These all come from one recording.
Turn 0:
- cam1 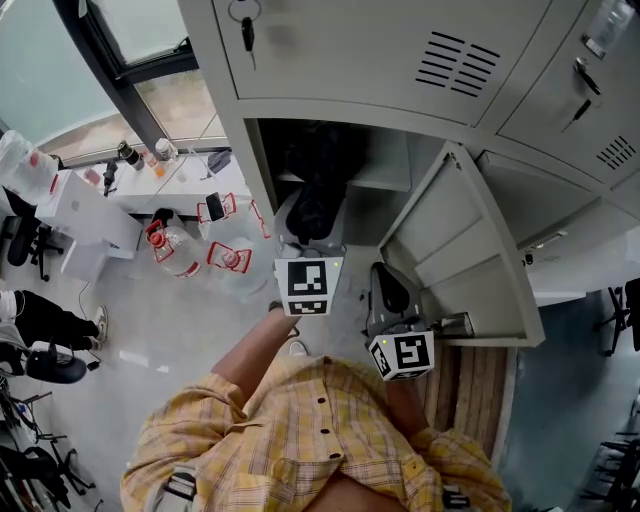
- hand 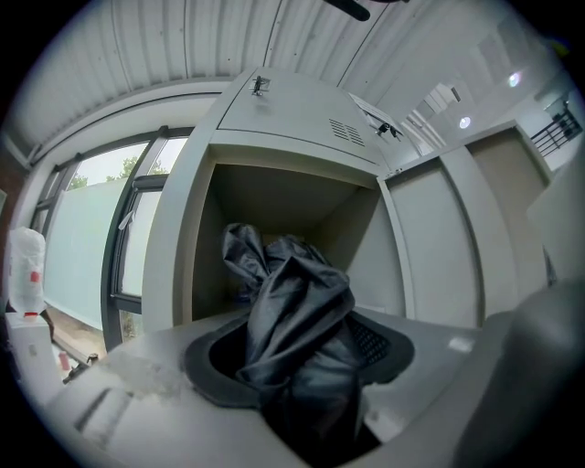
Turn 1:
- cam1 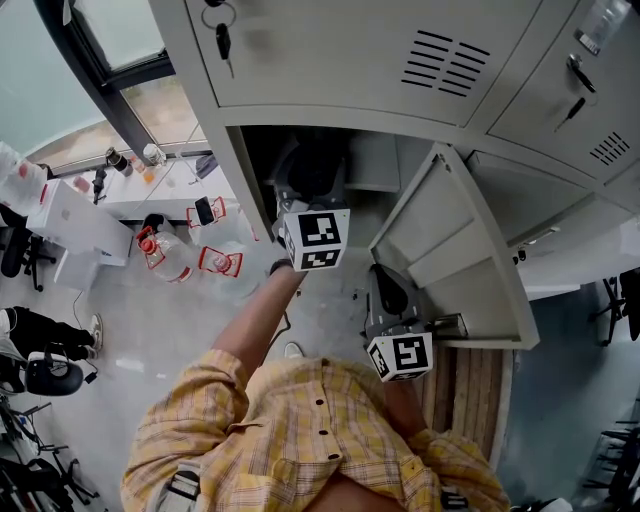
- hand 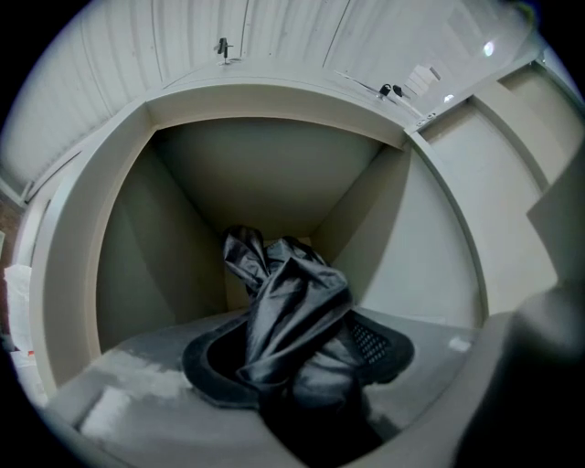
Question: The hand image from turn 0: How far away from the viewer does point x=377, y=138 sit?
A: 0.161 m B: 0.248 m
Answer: B

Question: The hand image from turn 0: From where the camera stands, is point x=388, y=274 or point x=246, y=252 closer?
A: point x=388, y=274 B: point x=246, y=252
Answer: B

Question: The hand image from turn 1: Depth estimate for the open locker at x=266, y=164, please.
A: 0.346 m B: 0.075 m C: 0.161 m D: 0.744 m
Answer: C

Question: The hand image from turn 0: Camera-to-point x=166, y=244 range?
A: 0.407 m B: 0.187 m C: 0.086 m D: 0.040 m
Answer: C

